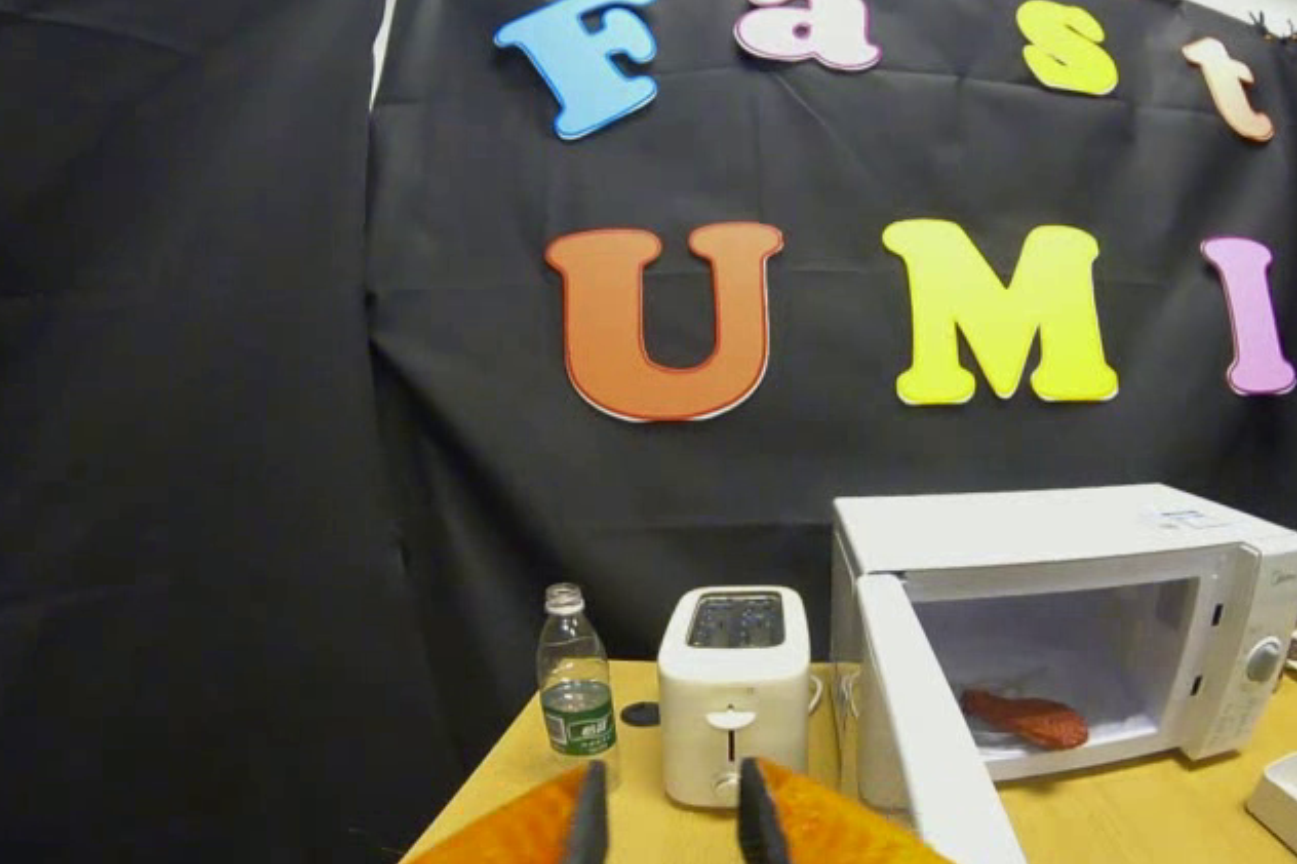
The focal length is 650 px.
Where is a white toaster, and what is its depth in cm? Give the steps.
Location: (731, 692)
Edges: (658, 702), (812, 696)
Apparent size = √((812 − 658)² + (702 − 696)²) = 154 px
Physical size ≈ 11.6 cm
Distance = focal length × physical size / apparent size = 650 × 11.6 / 154 = 49.0 cm
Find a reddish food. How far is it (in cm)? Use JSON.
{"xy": [1025, 721], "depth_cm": 48.2}
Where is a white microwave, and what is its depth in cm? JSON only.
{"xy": [1072, 620], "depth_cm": 61.3}
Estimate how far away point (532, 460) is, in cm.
83.3
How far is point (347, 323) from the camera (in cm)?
74.5
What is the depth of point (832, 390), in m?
0.840
